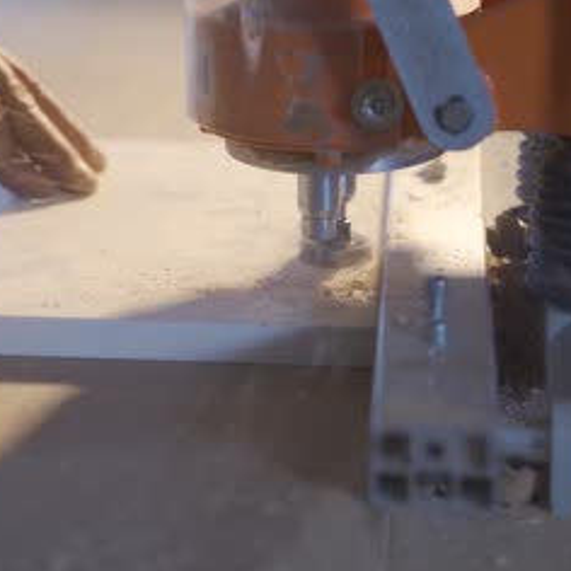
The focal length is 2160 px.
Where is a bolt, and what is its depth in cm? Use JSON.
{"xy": [439, 313], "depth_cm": 106.7}
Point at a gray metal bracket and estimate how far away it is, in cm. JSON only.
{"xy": [441, 354], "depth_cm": 103.8}
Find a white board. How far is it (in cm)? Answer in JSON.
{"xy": [114, 267], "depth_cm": 119.2}
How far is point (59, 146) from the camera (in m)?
1.298
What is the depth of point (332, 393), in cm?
109.3
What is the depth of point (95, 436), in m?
1.057
